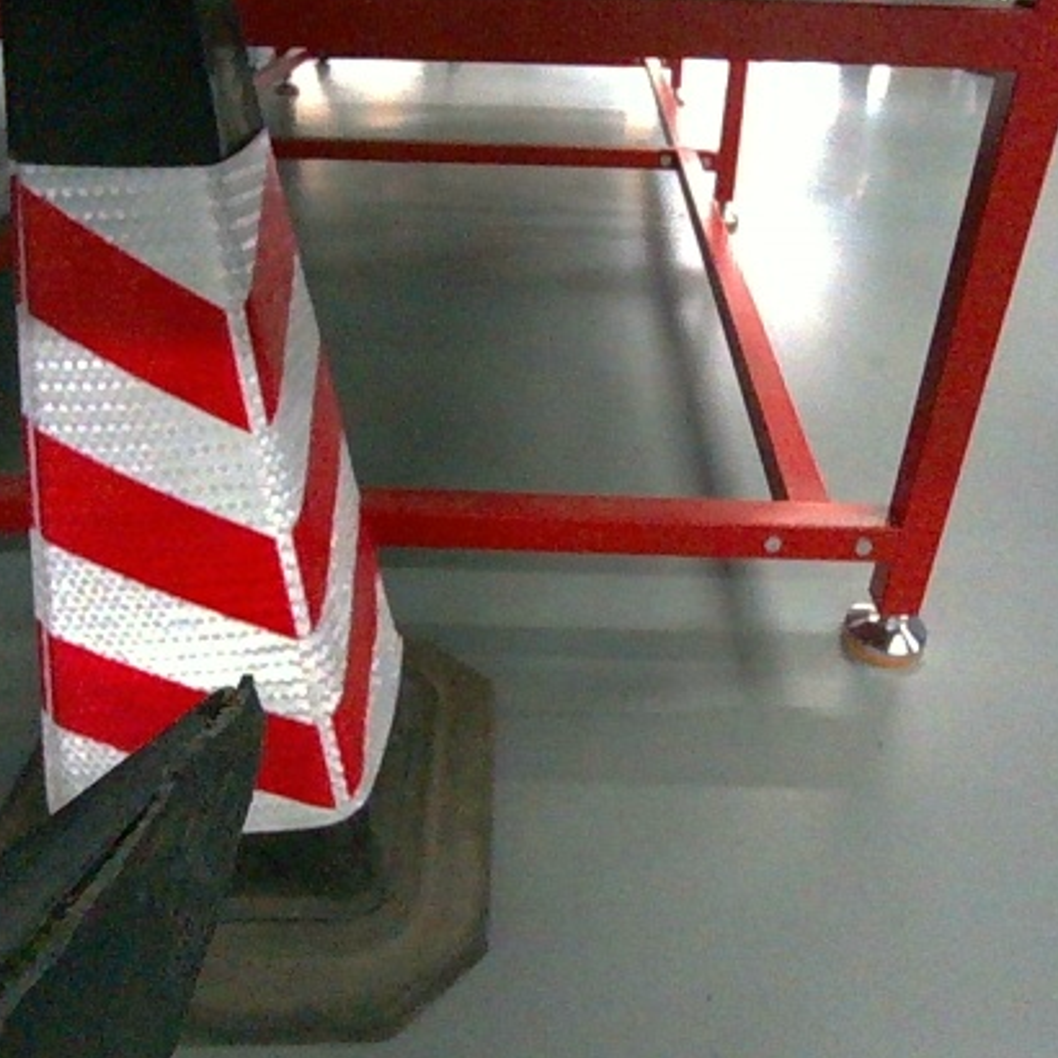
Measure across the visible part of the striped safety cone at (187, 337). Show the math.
True size ≈ 16.2 cm
Endpoints: (22, 348), (315, 330)
Size in the image = sqrt((315 - 22)^2 + (348 - 330)^2) = 294 px
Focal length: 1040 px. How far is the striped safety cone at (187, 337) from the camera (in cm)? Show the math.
Depth = focal length * true size / size in the image = 1040 * 16.2 / 294 = 57.3 cm
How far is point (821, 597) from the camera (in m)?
1.068
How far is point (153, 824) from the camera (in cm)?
8.0
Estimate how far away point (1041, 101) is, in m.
0.712
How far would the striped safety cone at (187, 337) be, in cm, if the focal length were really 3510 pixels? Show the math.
Depth = focal length * true size / size in the image = 3510 * 16.2 / 294 = 193.4 cm
